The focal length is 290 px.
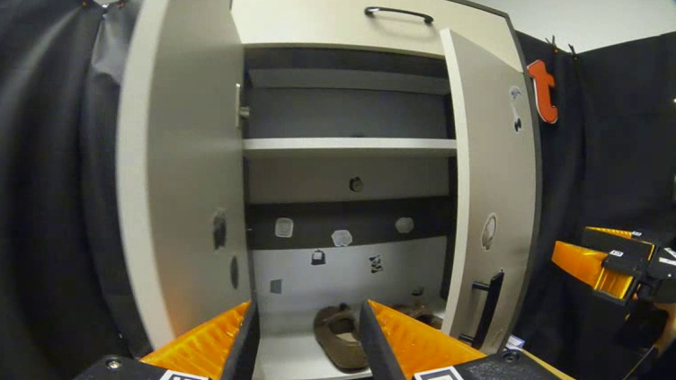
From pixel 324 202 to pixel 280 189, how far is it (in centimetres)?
10.3

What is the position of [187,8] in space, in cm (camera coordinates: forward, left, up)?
(11.8, 8.4, 12.0)

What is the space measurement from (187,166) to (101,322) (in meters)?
0.698

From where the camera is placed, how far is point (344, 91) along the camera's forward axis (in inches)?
24.48

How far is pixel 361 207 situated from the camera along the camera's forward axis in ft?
2.131

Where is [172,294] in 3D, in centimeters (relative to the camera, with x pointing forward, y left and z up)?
(10.8, 7.4, -5.6)

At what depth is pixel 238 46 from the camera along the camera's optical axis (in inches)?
11.57

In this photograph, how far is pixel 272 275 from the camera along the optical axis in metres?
0.626

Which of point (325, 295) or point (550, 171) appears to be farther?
point (550, 171)

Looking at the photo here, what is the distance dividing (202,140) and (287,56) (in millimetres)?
264

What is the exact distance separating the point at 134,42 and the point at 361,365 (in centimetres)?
54.8

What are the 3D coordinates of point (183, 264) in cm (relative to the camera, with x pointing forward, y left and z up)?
(12.9, 7.9, -4.5)

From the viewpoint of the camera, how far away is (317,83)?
22.65 inches

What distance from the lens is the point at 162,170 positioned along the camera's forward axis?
0.111 m

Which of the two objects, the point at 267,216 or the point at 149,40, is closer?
the point at 149,40

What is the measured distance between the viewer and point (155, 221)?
103mm

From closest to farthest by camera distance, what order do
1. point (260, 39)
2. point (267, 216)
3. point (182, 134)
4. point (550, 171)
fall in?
point (182, 134) < point (260, 39) < point (267, 216) < point (550, 171)

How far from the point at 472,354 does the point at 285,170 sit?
22.39 inches

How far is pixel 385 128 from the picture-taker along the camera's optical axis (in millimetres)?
646

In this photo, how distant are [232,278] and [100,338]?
0.607 metres

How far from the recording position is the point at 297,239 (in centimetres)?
62.9

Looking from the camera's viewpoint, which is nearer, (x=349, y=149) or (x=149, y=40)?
(x=149, y=40)

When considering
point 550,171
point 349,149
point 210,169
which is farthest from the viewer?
point 550,171
